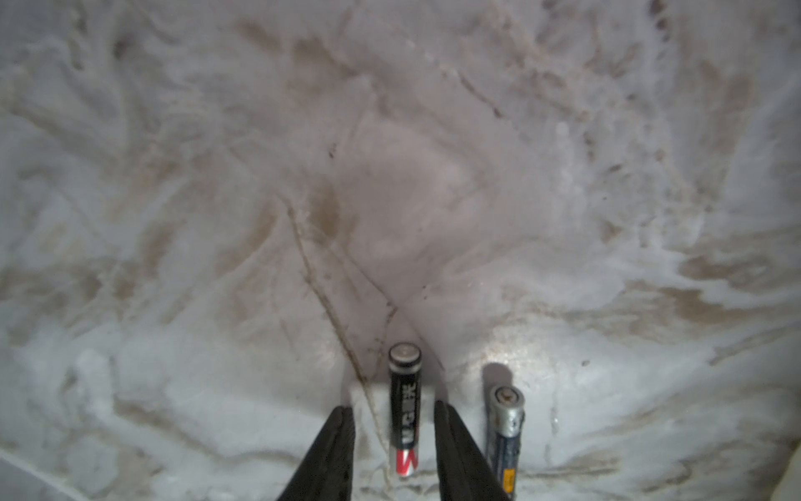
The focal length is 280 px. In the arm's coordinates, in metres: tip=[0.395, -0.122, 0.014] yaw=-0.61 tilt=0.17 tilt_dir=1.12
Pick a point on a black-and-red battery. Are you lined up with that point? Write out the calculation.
Black-and-red battery: pixel (402, 403)
Spot straight below the gripper: (396, 420)
Offset right in the picture ≈ 0.002 m
Offset up in the picture ≈ 0.014 m
Picture right, in the arm's axes = (cos(yaw), sin(yaw)) = (cos(-0.61), sin(-0.61)) = (0.820, -0.573)
Picture up, in the arm's axes = (-sin(yaw), cos(yaw)) = (0.573, 0.820)
Move = offset right × picture right + offset up × picture up = 0.002 × (0.820, -0.573) + 0.014 × (0.573, 0.820) = (0.010, 0.010) m
Goal = tip + move = (0.395, -0.122) + (0.010, 0.010) = (0.405, -0.112) m
Length of the move = √(0.010² + 0.010²) = 0.014 m
Lined up (within 0.02 m)? 0.014 < 0.02, so yes
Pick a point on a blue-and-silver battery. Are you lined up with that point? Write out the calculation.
Blue-and-silver battery: pixel (505, 430)
Spot straight below the gripper: (396, 420)
Offset right in the picture ≈ 0.034 m
Offset up in the picture ≈ 0.003 m
Picture right, in the arm's axes = (cos(yaw), sin(yaw)) = (cos(-0.61), sin(-0.61)) = (0.820, -0.573)
Picture up, in the arm's axes = (-sin(yaw), cos(yaw)) = (0.573, 0.820)
Move = offset right × picture right + offset up × picture up = 0.034 × (0.820, -0.573) + 0.003 × (0.573, 0.820) = (0.030, -0.017) m
Goal = tip + move = (0.395, -0.122) + (0.030, -0.017) = (0.425, -0.139) m
Length of the move = √(0.030² + (-0.017)²) = 0.034 m
Lined up (within 0.02 m)? 0.034 ≥ 0.02, so no
